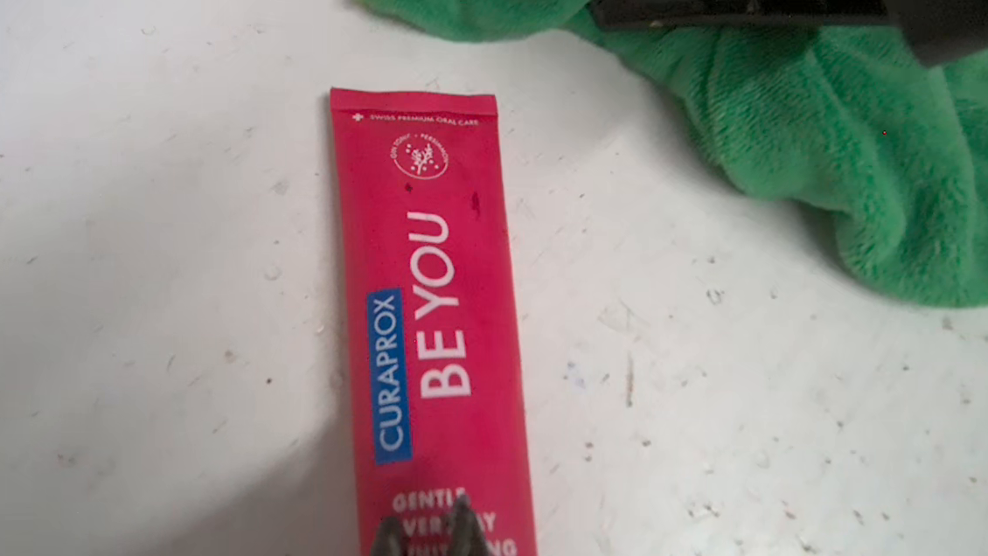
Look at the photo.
[request] Suppose a fan blew on the crumpled green cloth @ (903,164) from the side that faces the centre of the picture. Which way would it get pushed, right or left?
A: left B: right
[reply] B
[request] Which way should the crumpled green cloth @ (903,164) slide to get farther from the centre of the photo, right or left?
A: left B: right
[reply] B
